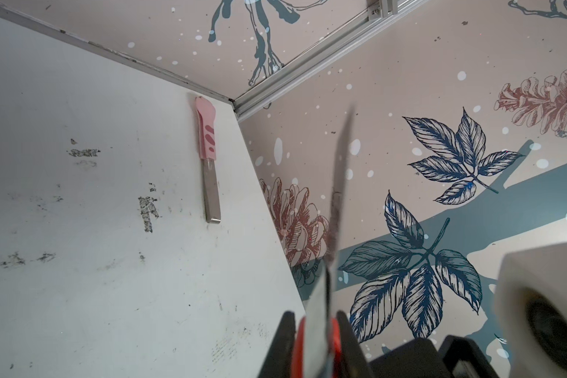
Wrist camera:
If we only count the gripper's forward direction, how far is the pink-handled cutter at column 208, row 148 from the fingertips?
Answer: Around 36.3 cm
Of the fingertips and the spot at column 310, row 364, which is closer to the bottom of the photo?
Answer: The spot at column 310, row 364
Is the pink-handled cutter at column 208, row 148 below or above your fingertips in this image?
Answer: Above
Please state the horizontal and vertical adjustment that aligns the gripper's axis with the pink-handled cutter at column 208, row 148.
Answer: Left 18.3 cm, down 6.4 cm
